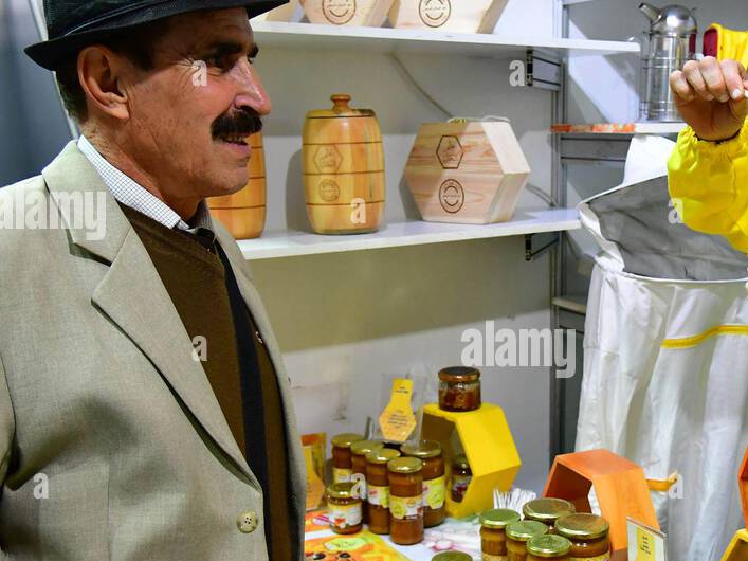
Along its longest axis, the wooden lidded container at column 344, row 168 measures 0.2 meters.
